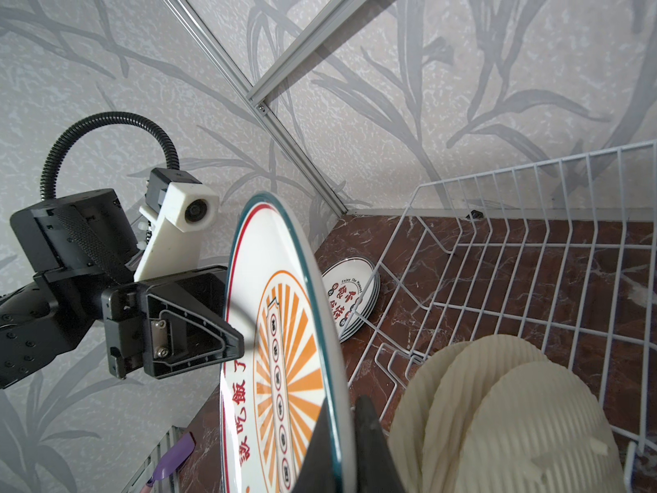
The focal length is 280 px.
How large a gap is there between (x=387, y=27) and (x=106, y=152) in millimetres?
616

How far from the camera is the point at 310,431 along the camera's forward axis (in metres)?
0.12

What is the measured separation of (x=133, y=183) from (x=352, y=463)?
76.4 centimetres

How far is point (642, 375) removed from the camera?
0.797ft

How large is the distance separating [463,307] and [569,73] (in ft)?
0.98

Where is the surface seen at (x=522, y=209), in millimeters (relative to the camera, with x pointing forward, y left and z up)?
(457, -336, 60)

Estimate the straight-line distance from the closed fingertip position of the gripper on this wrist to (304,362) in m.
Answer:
0.04

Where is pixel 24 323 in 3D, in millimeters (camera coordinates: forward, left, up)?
(243, 249, -59)

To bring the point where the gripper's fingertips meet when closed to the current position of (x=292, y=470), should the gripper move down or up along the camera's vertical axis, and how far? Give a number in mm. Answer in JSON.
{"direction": "down", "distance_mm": 48}

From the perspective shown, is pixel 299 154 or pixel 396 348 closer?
pixel 396 348

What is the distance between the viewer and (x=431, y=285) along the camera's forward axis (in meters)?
0.47

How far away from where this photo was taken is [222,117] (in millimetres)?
732

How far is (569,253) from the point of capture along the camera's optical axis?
1.168 ft

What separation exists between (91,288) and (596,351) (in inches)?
20.13

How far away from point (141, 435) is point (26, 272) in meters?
0.43

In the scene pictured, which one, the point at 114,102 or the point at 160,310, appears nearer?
the point at 160,310

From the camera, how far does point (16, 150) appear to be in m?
0.56

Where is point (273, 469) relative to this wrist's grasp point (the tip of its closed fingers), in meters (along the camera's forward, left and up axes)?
(0.061, 0.037, -0.064)

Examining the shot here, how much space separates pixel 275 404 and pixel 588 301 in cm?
37.1

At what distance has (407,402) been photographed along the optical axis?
0.21 m

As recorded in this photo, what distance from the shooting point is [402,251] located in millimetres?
581

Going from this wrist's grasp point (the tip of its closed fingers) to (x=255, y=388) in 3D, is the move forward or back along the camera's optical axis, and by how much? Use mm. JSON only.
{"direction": "forward", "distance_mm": 97}

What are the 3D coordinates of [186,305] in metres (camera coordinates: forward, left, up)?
(0.205, 0.101, -0.039)

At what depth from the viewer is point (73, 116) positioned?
59.9 cm

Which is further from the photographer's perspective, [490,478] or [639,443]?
[639,443]

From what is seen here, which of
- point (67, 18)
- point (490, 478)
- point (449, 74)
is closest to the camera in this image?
point (490, 478)

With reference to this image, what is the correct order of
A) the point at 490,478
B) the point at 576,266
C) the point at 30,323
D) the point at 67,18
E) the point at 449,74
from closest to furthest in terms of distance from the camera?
the point at 490,478 < the point at 30,323 < the point at 576,266 < the point at 449,74 < the point at 67,18
